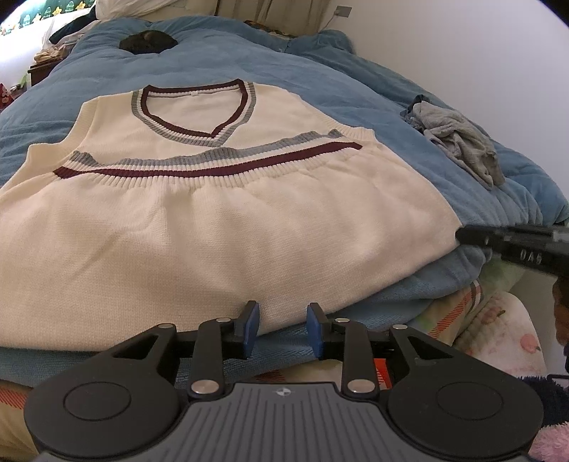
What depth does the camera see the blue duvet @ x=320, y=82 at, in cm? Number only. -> 48.4
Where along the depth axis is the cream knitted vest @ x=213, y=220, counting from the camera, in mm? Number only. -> 169
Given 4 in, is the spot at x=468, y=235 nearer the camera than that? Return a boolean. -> false
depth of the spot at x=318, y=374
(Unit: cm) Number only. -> 15.8
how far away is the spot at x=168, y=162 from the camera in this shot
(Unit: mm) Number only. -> 220
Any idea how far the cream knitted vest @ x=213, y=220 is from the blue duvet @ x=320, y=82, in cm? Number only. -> 47.3
